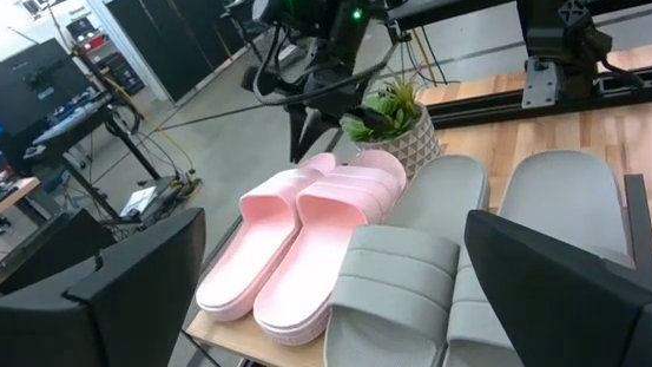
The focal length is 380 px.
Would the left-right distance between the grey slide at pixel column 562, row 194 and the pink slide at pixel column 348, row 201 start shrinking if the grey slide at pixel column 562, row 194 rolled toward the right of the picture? No.
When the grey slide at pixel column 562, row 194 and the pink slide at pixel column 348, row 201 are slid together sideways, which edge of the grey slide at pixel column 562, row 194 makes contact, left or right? Left.
